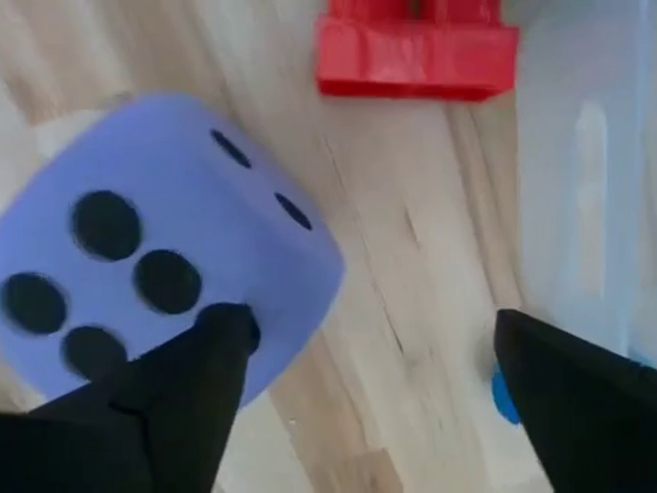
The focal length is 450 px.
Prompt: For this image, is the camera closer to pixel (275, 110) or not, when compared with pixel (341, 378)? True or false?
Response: True

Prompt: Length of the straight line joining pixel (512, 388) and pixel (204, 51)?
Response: 6.0 in

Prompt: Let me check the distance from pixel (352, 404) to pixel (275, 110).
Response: 5.4 in

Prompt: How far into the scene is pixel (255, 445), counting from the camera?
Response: 8.6 in

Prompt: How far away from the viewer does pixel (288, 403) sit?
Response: 8.3 in

